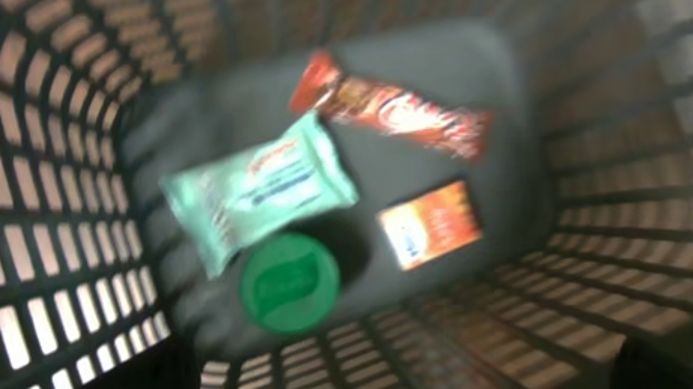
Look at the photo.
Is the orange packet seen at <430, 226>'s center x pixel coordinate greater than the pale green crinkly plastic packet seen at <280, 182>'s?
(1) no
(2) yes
(2) yes
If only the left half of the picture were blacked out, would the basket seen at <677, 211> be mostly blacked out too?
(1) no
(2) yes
(1) no
